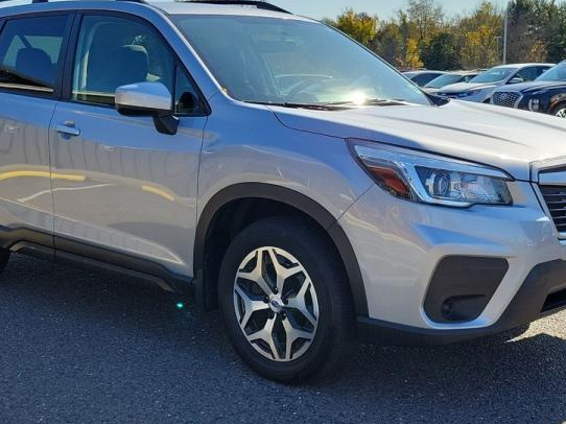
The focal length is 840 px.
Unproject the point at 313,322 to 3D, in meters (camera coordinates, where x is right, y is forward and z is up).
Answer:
(0.14, 3.72, -0.48)

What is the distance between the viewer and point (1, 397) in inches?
150

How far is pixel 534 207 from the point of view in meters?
3.46

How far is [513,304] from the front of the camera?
11.2 feet

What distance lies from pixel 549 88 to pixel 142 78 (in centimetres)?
1393

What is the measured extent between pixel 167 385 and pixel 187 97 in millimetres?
1411

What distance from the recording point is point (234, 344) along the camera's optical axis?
13.3ft

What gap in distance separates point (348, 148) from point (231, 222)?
0.86 m

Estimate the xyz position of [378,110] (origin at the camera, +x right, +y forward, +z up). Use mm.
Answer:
(467, 4133, 498)

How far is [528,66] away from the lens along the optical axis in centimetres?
2118

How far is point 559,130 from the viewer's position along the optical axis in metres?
4.20

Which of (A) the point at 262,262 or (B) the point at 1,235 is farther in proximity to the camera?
(B) the point at 1,235

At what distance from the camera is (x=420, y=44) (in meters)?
78.0

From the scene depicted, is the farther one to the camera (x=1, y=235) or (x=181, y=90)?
(x=1, y=235)

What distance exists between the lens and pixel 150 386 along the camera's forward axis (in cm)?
394

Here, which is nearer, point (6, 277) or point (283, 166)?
point (283, 166)

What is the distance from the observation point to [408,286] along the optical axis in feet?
11.2

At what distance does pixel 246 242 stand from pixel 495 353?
4.82 ft

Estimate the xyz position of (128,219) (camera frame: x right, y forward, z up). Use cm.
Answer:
(-80, 440, -4)

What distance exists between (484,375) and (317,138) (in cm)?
143

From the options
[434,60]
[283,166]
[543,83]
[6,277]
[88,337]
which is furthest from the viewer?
[434,60]

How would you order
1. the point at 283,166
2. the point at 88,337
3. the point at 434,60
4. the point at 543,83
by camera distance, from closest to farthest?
1. the point at 283,166
2. the point at 88,337
3. the point at 543,83
4. the point at 434,60

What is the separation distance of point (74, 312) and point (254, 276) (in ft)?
5.66
